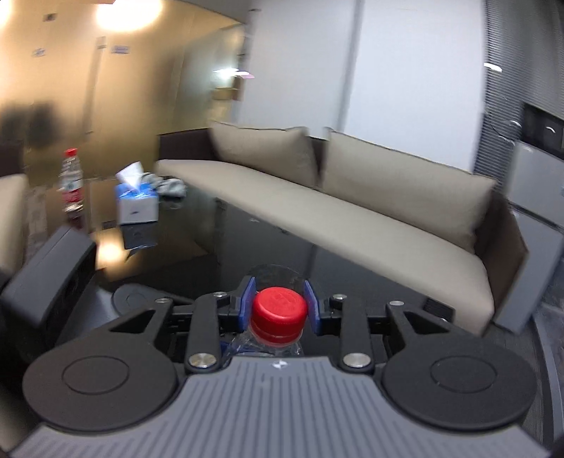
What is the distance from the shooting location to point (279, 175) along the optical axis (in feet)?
5.43

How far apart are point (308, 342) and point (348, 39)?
1.95 meters

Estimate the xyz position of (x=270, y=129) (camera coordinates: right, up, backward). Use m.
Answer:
(-0.067, 0.596, -1.615)

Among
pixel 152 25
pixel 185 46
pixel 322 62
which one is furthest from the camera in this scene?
pixel 185 46

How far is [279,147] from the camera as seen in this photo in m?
1.55

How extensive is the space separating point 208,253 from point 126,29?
3262 millimetres

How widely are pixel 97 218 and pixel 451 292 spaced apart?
3.541 feet

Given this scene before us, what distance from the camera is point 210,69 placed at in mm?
3259

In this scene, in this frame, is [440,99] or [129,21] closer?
[440,99]

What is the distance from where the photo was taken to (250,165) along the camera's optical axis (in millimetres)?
1781

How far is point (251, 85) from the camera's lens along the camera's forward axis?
7.119 feet

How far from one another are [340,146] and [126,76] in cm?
271.4

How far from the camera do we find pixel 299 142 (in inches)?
57.86

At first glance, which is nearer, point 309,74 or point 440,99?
point 440,99

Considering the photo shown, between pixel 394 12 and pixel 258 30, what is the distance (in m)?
1.29

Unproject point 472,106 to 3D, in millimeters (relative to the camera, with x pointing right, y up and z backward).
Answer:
(1156, 695, -1141)

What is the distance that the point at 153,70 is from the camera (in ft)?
8.60

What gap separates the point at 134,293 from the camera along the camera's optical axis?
19.2cm

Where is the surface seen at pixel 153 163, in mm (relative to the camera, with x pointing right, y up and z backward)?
(-1711, 781, -3168)

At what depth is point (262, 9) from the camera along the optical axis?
1.90 meters

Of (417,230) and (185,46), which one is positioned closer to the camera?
(417,230)

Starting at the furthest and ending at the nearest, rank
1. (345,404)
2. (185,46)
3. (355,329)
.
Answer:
(185,46) > (355,329) > (345,404)

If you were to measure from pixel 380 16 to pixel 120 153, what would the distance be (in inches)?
121.60
